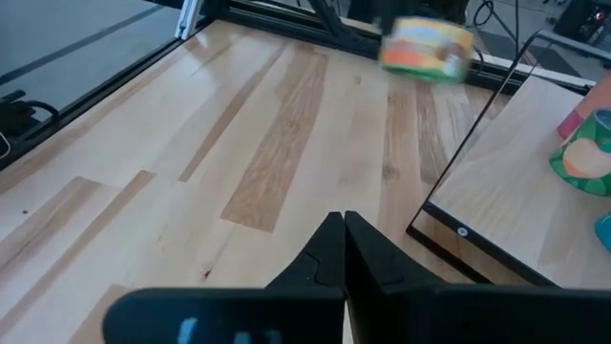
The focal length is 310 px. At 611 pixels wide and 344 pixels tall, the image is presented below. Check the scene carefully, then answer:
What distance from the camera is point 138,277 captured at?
0.215 metres

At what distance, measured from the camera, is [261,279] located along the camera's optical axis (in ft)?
0.749

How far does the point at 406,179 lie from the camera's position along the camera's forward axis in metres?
0.335

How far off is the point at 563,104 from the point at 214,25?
1.866 ft

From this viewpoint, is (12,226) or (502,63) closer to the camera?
(12,226)

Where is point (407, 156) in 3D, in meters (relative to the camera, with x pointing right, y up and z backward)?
(0.115, 0.021, -0.365)

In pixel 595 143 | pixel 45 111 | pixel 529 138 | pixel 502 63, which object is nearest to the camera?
pixel 595 143

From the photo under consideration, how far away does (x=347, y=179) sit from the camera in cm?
32.1

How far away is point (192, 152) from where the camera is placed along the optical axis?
0.312m

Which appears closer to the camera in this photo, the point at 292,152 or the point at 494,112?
the point at 292,152

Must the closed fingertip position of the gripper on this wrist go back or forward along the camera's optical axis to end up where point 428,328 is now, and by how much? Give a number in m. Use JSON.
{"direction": "back", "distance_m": 0.067}

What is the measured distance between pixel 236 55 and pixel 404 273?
0.478m

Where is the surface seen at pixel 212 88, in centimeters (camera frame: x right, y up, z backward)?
(-12.9, 11.2, -40.2)

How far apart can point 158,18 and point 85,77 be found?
0.216 meters

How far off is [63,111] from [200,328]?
0.385 m

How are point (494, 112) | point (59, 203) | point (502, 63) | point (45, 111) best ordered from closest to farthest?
point (59, 203) → point (45, 111) → point (494, 112) → point (502, 63)

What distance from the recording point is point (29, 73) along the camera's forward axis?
359 millimetres

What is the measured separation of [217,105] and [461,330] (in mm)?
379

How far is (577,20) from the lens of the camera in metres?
3.769

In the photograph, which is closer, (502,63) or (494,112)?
(494,112)

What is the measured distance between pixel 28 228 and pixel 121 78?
0.225 metres

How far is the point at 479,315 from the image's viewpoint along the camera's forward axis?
3.4 cm

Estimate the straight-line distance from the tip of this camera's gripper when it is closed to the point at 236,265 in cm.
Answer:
15.0

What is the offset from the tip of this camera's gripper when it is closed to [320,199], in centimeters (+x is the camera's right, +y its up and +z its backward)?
(-0.1, -0.6, -18.6)

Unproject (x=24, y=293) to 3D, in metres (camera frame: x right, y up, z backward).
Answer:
(-0.184, -0.077, -0.196)

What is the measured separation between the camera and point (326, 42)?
0.549 m

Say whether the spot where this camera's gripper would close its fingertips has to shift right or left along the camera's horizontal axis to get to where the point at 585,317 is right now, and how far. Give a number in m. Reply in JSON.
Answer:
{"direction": "right", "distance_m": 0.021}
